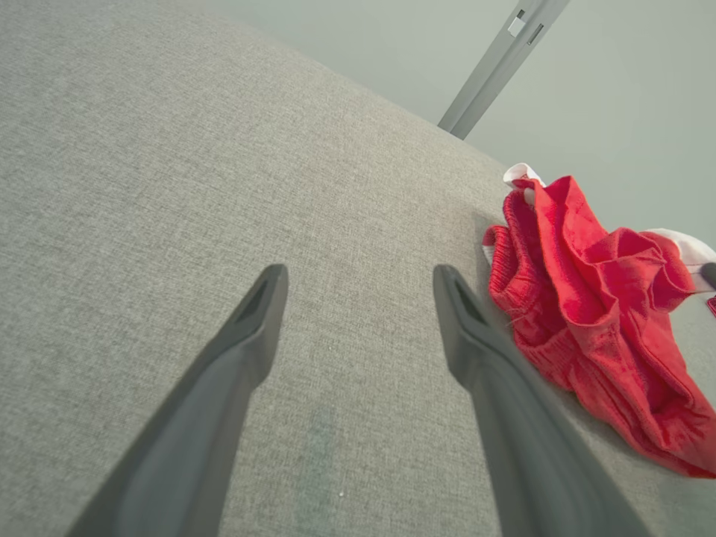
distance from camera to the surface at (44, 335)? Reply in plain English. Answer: The z-distance from the camera to the surface at (44, 335) is 11.8 centimeters.
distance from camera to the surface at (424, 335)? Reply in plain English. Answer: The z-distance from the camera to the surface at (424, 335) is 18.9 centimeters.
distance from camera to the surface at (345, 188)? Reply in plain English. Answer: The z-distance from the camera to the surface at (345, 188) is 23.3 centimeters.
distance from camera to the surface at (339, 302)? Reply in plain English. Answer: The z-distance from the camera to the surface at (339, 302) is 17.8 centimeters.
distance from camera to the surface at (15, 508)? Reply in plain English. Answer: The z-distance from the camera to the surface at (15, 508) is 9.5 centimeters.
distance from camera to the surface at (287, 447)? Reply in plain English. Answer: The z-distance from the camera to the surface at (287, 447) is 13.4 centimeters.
